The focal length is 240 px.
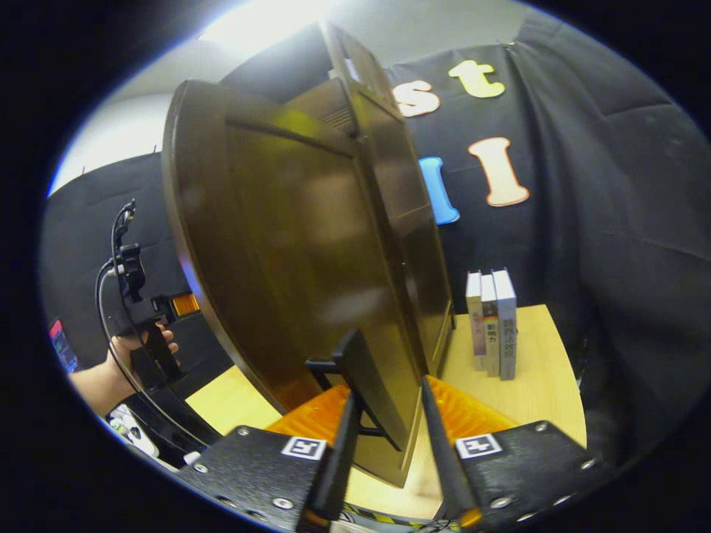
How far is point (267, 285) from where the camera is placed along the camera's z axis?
143 millimetres

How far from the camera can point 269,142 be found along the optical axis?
0.152 metres

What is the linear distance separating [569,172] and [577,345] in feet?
2.446

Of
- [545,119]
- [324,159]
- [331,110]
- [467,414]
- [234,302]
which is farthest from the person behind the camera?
[545,119]

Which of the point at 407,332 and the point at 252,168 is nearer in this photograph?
the point at 252,168

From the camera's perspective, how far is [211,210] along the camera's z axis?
0.366 feet

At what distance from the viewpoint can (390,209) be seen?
0.317m

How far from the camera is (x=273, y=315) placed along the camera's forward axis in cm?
14.1

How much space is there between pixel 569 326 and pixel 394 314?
33.80 inches

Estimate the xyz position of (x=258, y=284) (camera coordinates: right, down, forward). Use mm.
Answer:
(-60, 12, 137)

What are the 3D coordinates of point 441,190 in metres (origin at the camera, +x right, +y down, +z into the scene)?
(0.310, -0.323, 0.793)

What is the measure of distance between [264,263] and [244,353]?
6.4cm

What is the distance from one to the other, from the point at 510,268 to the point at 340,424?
90.6 cm

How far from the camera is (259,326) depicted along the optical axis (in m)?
0.130

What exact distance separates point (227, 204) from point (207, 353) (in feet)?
4.227

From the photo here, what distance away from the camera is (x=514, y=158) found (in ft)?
2.137

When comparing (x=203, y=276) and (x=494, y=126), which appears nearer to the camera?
(x=203, y=276)

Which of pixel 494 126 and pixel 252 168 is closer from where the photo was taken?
pixel 252 168

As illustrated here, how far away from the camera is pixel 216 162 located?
112mm

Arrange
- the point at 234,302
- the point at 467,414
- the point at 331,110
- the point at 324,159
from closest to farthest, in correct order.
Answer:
the point at 467,414 < the point at 234,302 < the point at 324,159 < the point at 331,110

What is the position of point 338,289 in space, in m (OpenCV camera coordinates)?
(-0.015, 0.023, 0.210)

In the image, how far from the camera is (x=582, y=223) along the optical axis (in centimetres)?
49.2

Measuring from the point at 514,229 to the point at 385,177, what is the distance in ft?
2.189
